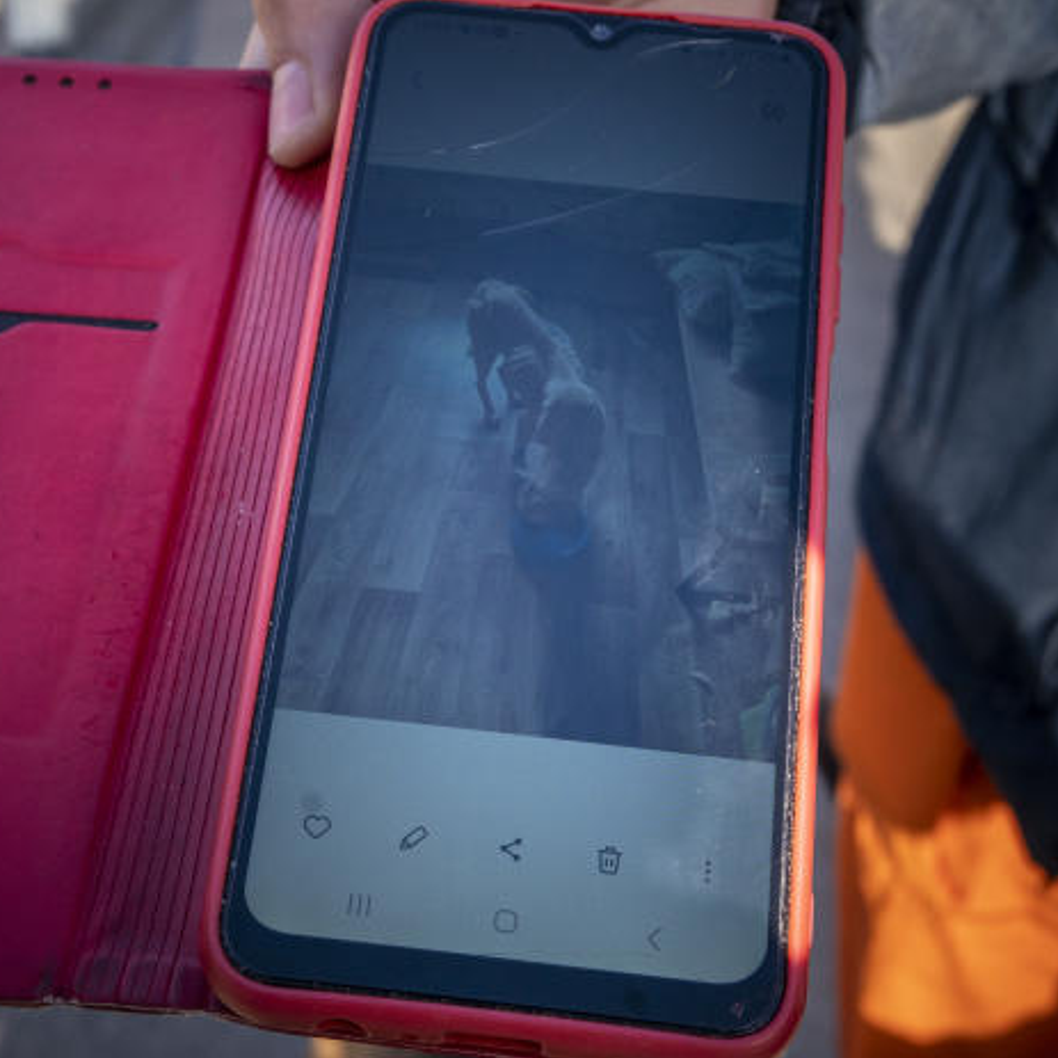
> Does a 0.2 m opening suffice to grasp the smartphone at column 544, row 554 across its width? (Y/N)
Y
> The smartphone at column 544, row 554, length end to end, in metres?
I make the smartphone at column 544, row 554 about 0.162 m.
